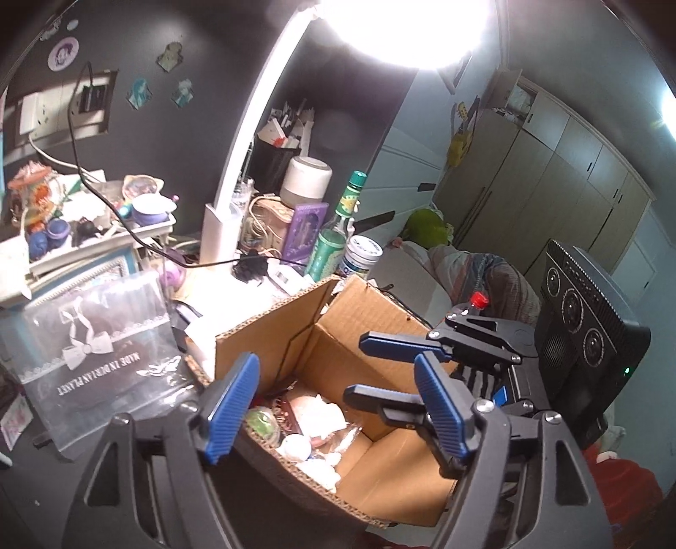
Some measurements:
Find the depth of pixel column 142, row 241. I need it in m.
0.220 m

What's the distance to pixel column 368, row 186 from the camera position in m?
0.772 m

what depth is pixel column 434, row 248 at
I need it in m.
1.307 m

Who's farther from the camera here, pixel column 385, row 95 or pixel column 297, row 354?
pixel column 385, row 95

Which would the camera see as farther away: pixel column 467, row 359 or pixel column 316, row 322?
pixel column 316, row 322

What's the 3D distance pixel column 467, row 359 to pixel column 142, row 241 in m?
0.324 m

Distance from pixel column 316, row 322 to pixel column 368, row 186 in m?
0.615 m

